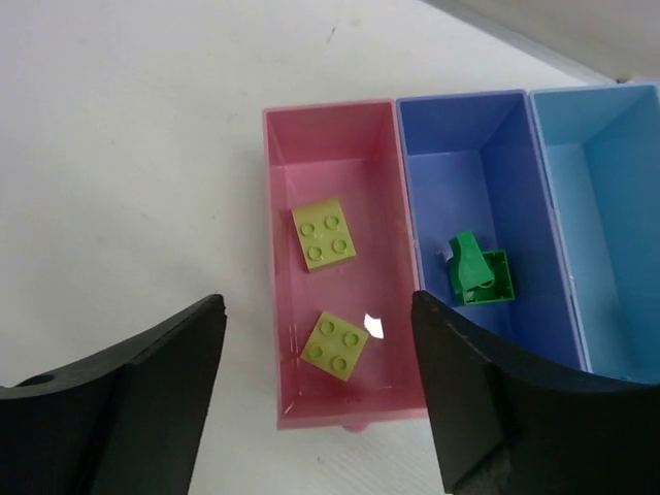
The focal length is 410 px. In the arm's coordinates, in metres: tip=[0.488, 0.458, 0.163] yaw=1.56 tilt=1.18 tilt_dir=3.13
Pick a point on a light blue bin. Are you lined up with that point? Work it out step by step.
Light blue bin: pixel (599, 133)
Where the gripper would land if lowered straight down: (323, 333)
Gap right in the picture ≈ 0.186 m
Gap up in the picture ≈ 0.128 m
Picture right, in the arm's axes = (cos(yaw), sin(yaw)) = (cos(1.56), sin(1.56)) = (0.011, 1.000)
Picture up, in the arm's axes = (-sin(yaw), cos(yaw)) = (-1.000, 0.011)
Move = gap right × picture right + gap up × picture up = 0.186 × (0.011, 1.000) + 0.128 × (-1.000, 0.011) = (-0.126, 0.187) m
New position = tip + move = (0.488, 0.458) + (-0.126, 0.187) = (0.362, 0.645) m
Length of the move = √((-0.126)² + 0.187²) = 0.225 m
Lined up (within 0.02 m)? 0.225 ≥ 0.02, so no
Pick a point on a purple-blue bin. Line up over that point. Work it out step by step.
Purple-blue bin: pixel (475, 174)
Where the gripper would land if lowered straight down: (323, 333)
Gap right in the picture ≈ 0.107 m
Gap up in the picture ≈ 0.109 m
Picture right, in the arm's axes = (cos(yaw), sin(yaw)) = (cos(1.56), sin(1.56)) = (0.011, 1.000)
Picture up, in the arm's axes = (-sin(yaw), cos(yaw)) = (-1.000, 0.011)
Move = gap right × picture right + gap up × picture up = 0.107 × (0.011, 1.000) + 0.109 × (-1.000, 0.011) = (-0.108, 0.108) m
New position = tip + move = (0.488, 0.458) + (-0.108, 0.108) = (0.380, 0.566) m
Length of the move = √((-0.108)² + 0.108²) = 0.153 m
Lined up already (within 0.02 m)? 0.153 ≥ 0.02, so no
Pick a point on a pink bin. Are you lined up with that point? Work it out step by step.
Pink bin: pixel (326, 150)
Where the gripper would land if lowered straight down: (323, 333)
Gap right in the picture ≈ 0.003 m
Gap up in the picture ≈ 0.119 m
Picture right, in the arm's axes = (cos(yaw), sin(yaw)) = (cos(1.56), sin(1.56)) = (0.011, 1.000)
Picture up, in the arm's axes = (-sin(yaw), cos(yaw)) = (-1.000, 0.011)
Move = gap right × picture right + gap up × picture up = 0.003 × (0.011, 1.000) + 0.119 × (-1.000, 0.011) = (-0.119, 0.004) m
New position = tip + move = (0.488, 0.458) + (-0.119, 0.004) = (0.369, 0.462) m
Length of the move = √((-0.119)² + 0.004²) = 0.119 m
Lined up (within 0.02 m)? 0.119 ≥ 0.02, so no
